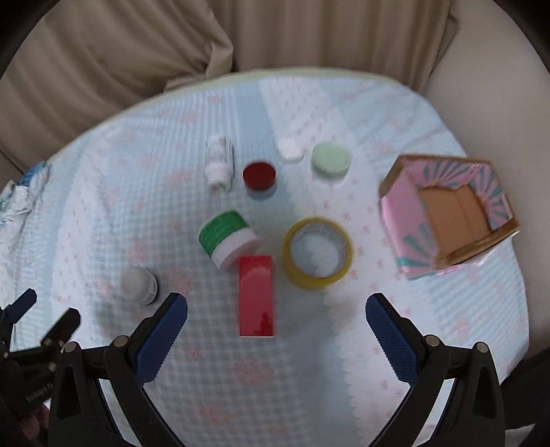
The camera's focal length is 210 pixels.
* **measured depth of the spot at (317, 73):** 0.530 meters
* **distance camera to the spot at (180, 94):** 0.505 meters
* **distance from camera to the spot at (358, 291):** 0.279 meters
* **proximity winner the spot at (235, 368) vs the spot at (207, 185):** the spot at (235, 368)
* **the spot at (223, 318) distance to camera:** 0.267 meters
